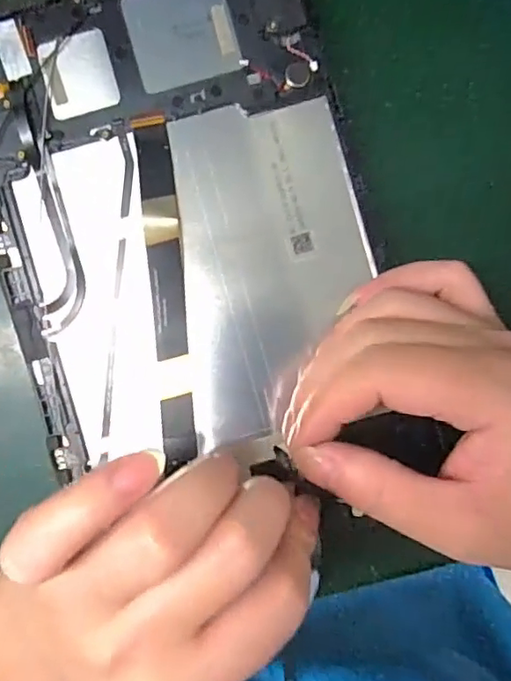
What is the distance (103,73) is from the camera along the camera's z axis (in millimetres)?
223

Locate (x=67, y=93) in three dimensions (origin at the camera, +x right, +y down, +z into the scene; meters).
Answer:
(-0.075, -0.099, 0.222)

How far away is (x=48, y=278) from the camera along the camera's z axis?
22.1cm

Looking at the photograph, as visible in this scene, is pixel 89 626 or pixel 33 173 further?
pixel 33 173

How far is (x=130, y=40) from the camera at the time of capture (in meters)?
0.224

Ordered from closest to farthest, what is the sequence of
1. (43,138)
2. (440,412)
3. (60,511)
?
1. (60,511)
2. (440,412)
3. (43,138)

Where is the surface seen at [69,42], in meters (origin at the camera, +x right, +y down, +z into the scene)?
(-0.075, -0.120, 0.223)

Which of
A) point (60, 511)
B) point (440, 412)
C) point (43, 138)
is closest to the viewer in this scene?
point (60, 511)

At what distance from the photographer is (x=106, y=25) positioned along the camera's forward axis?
0.223m

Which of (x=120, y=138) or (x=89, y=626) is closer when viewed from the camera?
(x=89, y=626)

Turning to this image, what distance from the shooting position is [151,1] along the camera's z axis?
0.225 meters

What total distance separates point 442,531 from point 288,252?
115 mm

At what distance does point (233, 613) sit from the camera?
0.156m

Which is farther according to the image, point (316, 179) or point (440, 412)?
point (316, 179)

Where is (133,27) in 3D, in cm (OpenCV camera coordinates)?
(-4.9, -12.5, 22.4)

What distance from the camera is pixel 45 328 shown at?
0.728 ft

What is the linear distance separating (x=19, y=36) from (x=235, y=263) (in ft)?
0.408

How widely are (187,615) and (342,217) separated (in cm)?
15.4

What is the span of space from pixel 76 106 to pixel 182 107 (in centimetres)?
4.2

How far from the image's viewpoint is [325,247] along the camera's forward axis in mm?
229

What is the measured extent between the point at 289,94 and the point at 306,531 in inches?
6.49

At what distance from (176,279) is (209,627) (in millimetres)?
124

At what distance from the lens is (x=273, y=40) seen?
8.90 inches
